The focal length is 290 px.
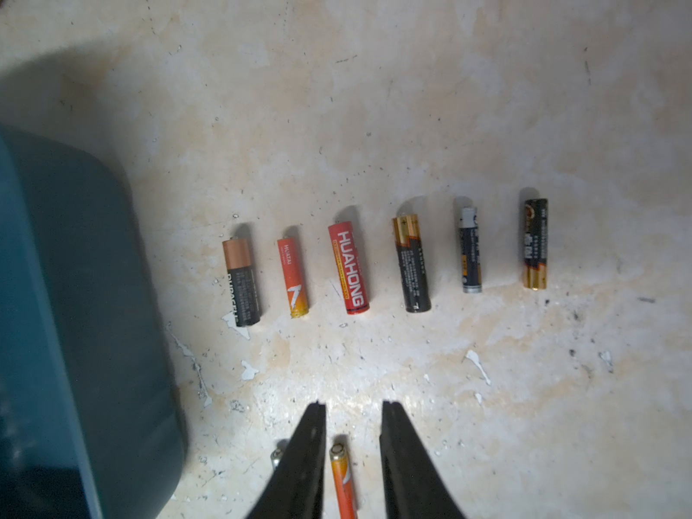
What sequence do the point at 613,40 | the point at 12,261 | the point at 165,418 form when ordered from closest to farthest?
the point at 613,40, the point at 165,418, the point at 12,261

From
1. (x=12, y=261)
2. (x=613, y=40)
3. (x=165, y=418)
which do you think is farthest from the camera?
(x=12, y=261)

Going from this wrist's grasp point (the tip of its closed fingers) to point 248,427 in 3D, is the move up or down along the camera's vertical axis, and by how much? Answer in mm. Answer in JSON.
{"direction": "down", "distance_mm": 50}

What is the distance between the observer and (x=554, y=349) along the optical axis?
15.9cm

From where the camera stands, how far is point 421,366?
0.554 ft

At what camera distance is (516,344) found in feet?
0.530

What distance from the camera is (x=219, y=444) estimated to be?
19.0 cm

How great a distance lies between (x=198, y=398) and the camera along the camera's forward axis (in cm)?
19.0

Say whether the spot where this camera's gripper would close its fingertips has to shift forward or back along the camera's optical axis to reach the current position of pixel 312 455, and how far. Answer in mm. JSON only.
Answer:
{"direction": "back", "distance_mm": 25}

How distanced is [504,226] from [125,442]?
22.3 cm

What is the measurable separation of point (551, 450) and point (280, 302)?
169 millimetres

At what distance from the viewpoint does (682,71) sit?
0.142m

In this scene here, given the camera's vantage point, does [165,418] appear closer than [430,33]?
No

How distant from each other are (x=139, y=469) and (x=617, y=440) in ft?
0.827

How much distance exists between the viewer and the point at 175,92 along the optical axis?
17.6 centimetres

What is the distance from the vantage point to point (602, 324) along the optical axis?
15.5 cm

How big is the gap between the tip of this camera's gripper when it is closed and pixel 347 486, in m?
0.107

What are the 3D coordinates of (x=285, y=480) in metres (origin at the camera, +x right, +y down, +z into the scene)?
(-0.013, 0.044, 0.063)

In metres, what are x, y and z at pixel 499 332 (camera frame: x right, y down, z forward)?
(0.084, 0.037, 0.162)

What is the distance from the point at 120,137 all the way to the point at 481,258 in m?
0.232

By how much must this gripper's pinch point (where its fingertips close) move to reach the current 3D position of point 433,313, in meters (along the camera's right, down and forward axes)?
(0.046, -0.021, 0.071)

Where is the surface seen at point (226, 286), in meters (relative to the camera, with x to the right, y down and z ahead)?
(-0.075, 0.016, 0.181)

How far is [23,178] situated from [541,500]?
0.299 meters

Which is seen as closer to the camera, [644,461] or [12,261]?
[644,461]

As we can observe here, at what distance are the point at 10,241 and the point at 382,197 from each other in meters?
0.258

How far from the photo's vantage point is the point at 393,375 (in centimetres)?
17.1

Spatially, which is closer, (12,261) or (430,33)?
(430,33)
